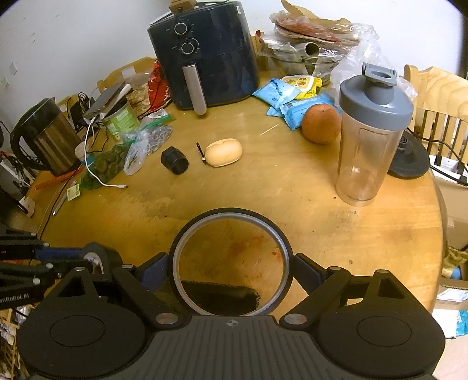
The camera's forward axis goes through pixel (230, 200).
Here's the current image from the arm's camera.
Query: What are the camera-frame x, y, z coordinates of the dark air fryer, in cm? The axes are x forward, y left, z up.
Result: (44.5, 6.5, 35.0)
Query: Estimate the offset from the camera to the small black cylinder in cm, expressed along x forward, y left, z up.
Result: (40.0, 10.9, 8.1)
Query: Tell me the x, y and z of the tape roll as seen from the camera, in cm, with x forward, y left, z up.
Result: (17.0, 11.0, -4.5)
